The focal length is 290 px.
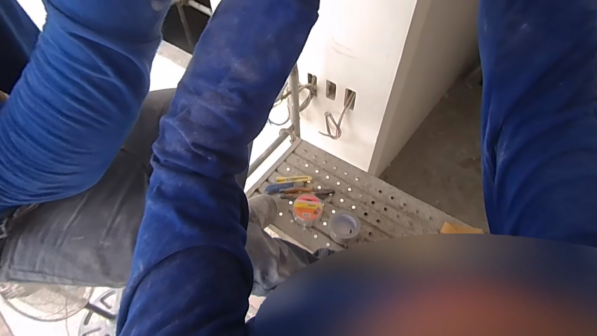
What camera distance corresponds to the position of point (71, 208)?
0.460m

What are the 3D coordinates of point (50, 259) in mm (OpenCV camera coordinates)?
(-374, 138, 439)

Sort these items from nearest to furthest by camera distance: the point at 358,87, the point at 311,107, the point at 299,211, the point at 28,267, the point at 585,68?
the point at 585,68, the point at 28,267, the point at 299,211, the point at 358,87, the point at 311,107

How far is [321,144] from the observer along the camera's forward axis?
156.0 cm

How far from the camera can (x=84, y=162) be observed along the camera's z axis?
27.7cm

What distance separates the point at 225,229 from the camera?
238mm

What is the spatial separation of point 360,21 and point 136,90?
38.17 inches

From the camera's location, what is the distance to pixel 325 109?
1446 millimetres

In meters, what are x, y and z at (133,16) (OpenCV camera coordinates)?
(-0.115, -0.106, 0.203)

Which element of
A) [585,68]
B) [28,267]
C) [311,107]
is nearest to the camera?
[585,68]

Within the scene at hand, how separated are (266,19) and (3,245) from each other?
0.505m

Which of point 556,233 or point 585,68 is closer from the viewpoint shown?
point 556,233

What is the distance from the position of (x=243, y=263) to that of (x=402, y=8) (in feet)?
3.139

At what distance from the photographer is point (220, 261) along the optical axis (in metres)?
0.224

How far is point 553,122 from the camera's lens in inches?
10.19

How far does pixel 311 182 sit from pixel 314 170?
6.9 cm

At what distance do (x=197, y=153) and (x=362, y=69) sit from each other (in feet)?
3.385

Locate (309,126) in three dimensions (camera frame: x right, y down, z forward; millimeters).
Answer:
(59, -224, 1566)

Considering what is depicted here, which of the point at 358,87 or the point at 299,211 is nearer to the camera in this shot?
the point at 299,211

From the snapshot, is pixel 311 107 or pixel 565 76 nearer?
pixel 565 76

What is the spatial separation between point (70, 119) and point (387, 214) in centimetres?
99.3

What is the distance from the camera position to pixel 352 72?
47.53 inches

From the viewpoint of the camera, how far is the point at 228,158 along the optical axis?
273 mm
